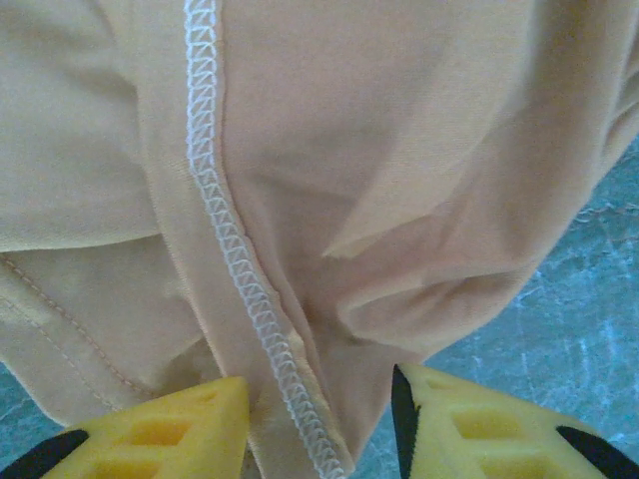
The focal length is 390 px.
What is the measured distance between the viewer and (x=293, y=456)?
99 mm

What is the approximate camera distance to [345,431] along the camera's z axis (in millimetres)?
111

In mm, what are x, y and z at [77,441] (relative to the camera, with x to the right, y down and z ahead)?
(-39, 33, 64)

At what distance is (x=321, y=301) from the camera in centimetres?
10.7

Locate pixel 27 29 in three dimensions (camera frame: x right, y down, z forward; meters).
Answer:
(-0.061, -0.045, 0.083)

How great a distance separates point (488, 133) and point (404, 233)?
33mm

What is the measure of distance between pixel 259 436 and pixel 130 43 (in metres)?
0.10

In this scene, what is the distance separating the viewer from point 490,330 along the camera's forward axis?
131 mm

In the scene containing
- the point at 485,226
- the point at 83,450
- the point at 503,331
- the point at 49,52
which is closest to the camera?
the point at 83,450

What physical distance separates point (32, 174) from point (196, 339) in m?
0.05

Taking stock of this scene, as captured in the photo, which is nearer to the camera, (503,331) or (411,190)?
(411,190)

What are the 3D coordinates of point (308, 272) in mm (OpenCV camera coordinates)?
(-2, 9, 105)

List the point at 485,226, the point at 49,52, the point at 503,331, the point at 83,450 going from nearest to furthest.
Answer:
the point at 83,450 → the point at 49,52 → the point at 485,226 → the point at 503,331

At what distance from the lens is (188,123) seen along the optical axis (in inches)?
3.31

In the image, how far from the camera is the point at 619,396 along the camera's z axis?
0.15 m

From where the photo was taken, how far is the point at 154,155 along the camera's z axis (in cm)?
8.6

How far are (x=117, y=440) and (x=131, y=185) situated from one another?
0.05m

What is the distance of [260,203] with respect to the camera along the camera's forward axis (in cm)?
9.5

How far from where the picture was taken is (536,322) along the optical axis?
5.36 inches

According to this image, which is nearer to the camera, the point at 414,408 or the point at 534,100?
the point at 414,408

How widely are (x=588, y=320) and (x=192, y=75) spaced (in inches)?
6.07

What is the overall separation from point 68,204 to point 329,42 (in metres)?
0.07

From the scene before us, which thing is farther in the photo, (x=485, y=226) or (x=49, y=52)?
(x=485, y=226)
